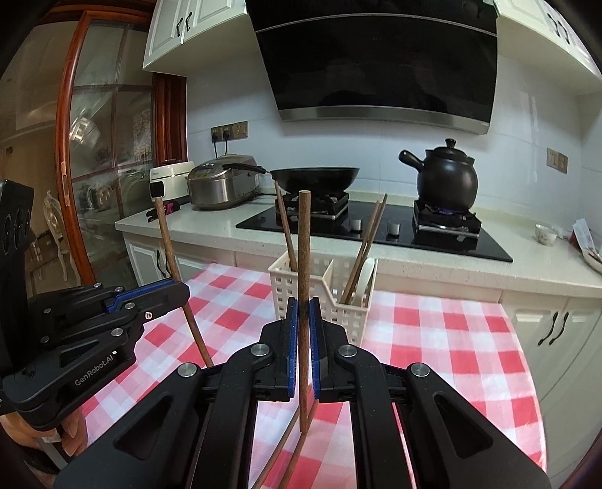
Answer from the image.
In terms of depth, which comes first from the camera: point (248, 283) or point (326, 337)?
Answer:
Point (326, 337)
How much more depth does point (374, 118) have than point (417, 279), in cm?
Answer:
Approximately 34.6 cm
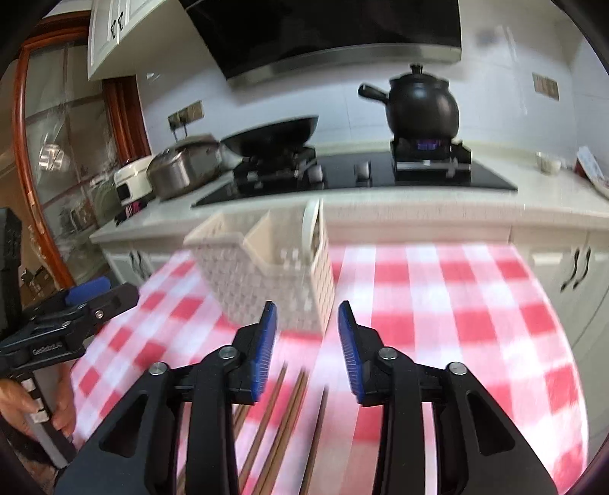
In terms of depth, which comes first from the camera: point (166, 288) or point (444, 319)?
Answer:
Point (444, 319)
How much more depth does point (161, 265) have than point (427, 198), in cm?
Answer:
Approximately 34.8 cm
